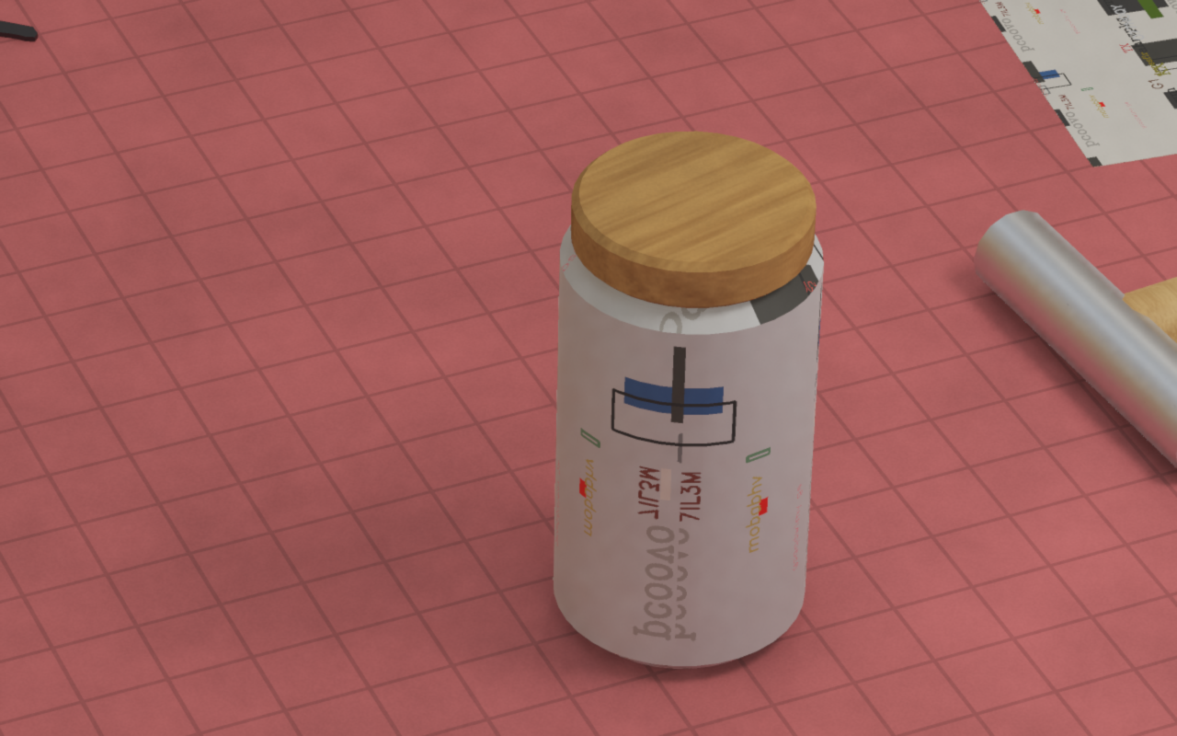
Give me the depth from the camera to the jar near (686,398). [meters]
Approximately 1.4 m.

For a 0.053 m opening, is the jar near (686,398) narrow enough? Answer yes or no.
No.

